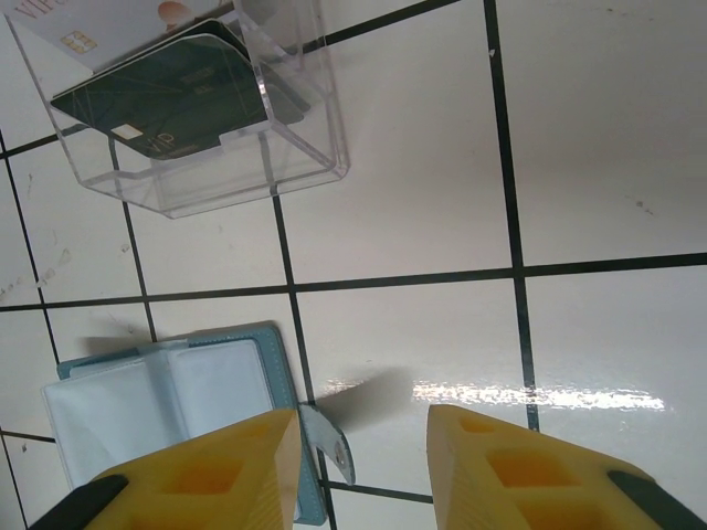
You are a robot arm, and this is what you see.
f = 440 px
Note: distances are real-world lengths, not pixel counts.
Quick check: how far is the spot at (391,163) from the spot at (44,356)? about 11 in
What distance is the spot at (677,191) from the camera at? about 5 in
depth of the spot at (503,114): about 6 in
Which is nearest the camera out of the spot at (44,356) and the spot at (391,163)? the spot at (391,163)
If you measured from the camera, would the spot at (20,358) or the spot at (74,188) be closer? the spot at (74,188)
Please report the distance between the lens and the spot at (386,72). about 7 in
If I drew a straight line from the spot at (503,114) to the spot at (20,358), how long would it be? about 14 in
